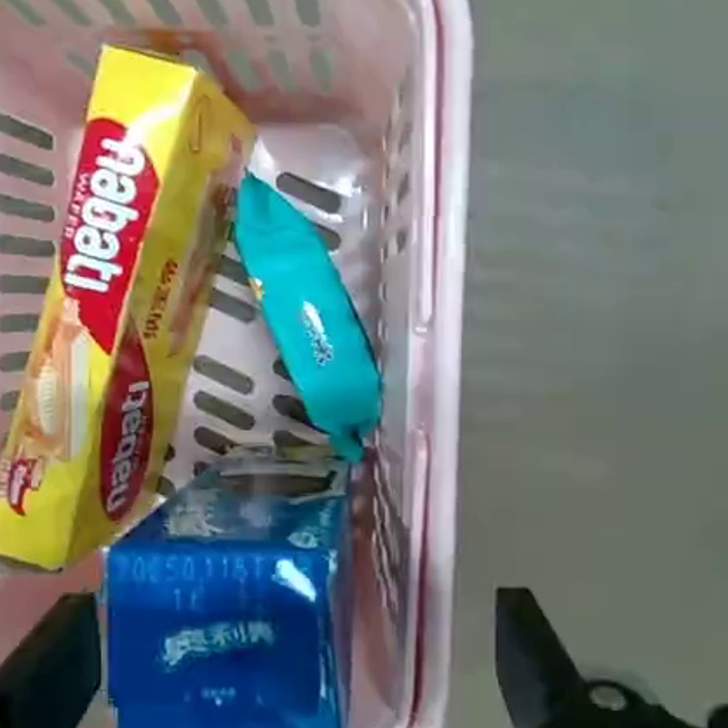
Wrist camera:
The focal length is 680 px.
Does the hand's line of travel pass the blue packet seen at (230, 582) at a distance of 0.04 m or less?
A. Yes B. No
A.

